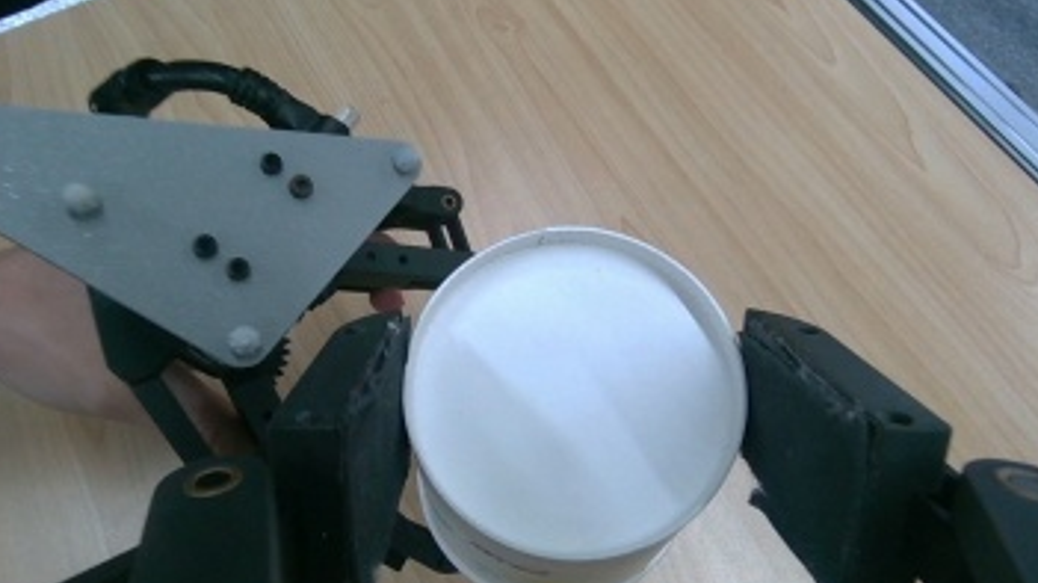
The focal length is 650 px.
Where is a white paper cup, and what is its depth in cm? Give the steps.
Pixel: (575, 400)
Edges: (406, 417), (743, 417)
Span in the image = 743 - 406 = 337 px
Physical span ≈ 4.8 cm
Depth = focal length × physical span / span in the image = 650 × 4.8 / 337 = 9.3 cm
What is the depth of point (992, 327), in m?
0.323
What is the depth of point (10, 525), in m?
0.302
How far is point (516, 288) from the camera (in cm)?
10.1
